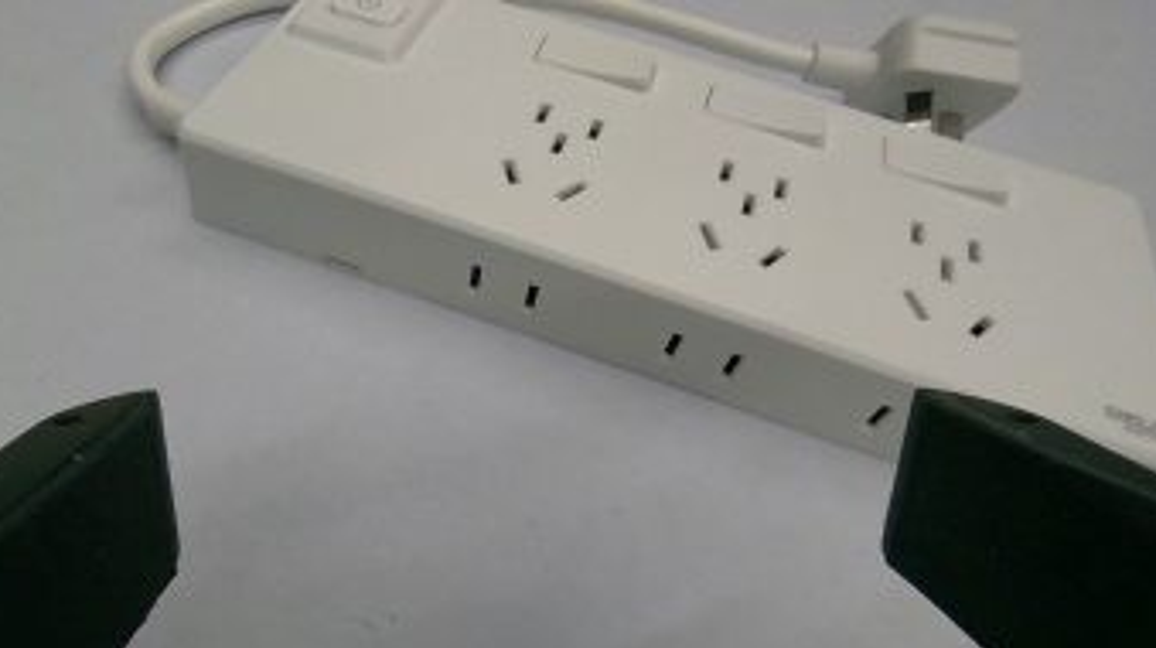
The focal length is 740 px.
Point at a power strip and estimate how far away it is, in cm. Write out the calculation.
Location: (710, 206)
Edge pixels: (190, 180), (1149, 255)
Apparent size = sqrt((1149 - 190)^2 + (255 - 180)^2) = 962 px
Physical size ≈ 21.8 cm
Depth = focal length * physical size / apparent size = 740 * 21.8 / 962 = 16.8 cm
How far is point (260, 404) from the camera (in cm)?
14.8
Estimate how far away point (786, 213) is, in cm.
16.2
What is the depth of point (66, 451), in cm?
7.4
